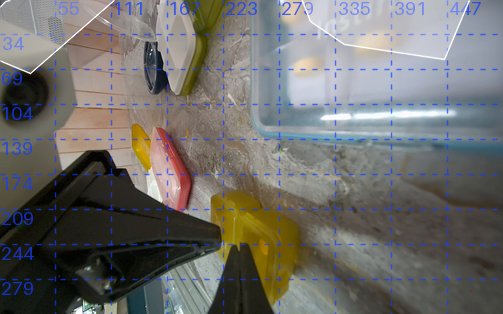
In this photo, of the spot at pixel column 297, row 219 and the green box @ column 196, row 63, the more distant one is the green box @ column 196, row 63.
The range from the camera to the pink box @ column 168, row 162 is 214mm.
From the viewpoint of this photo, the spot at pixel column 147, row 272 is 112mm away.
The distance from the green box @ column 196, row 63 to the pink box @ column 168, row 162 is 113mm.
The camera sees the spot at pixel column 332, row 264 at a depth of 87mm.
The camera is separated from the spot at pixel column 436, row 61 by 47mm.
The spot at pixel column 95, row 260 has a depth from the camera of 92mm.
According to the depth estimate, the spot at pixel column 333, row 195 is 82mm from the camera.
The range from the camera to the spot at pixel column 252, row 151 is 125mm.
